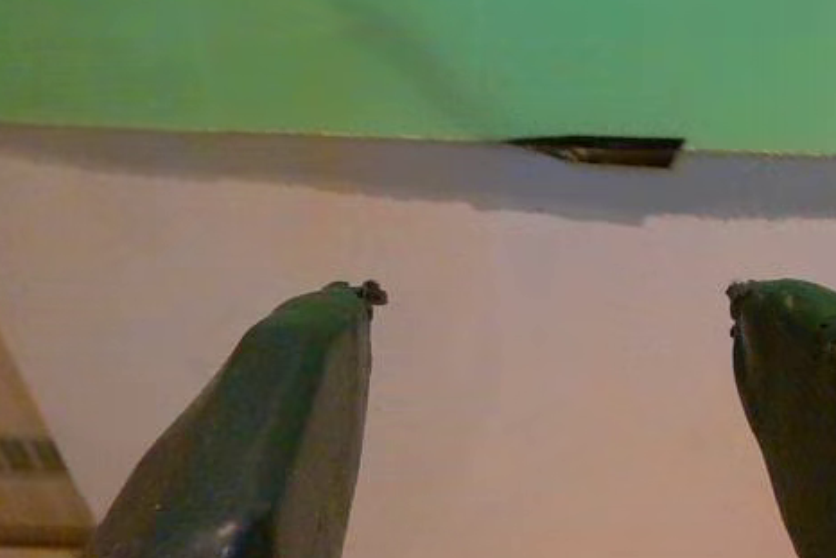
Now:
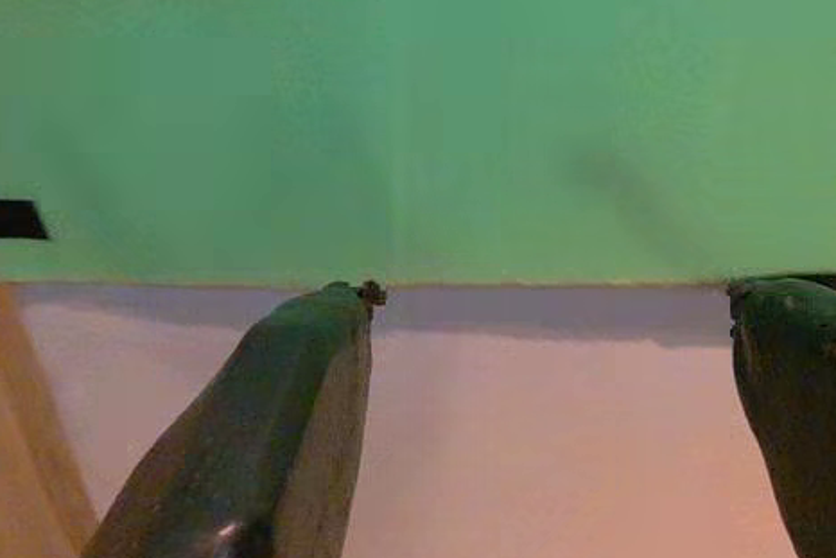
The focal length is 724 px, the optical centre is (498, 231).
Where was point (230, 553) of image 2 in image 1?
on the gripper
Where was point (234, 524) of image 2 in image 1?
on the gripper
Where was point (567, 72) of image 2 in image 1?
out of view
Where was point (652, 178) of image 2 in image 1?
[424, 37]
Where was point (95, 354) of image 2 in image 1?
out of view
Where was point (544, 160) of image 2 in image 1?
[324, 18]
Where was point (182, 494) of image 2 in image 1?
on the gripper
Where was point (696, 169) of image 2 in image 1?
[464, 29]
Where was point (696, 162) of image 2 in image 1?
[463, 22]
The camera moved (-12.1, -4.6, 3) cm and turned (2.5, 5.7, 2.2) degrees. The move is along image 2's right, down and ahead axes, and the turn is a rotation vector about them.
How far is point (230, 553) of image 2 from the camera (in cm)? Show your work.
Same point in image 1: it moves with the camera, so can't triangulate
Depth by eye ~ 5.6 cm
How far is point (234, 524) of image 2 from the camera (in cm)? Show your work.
Same point in image 1: it moves with the camera, so can't triangulate
Depth by eye ~ 5.8 cm
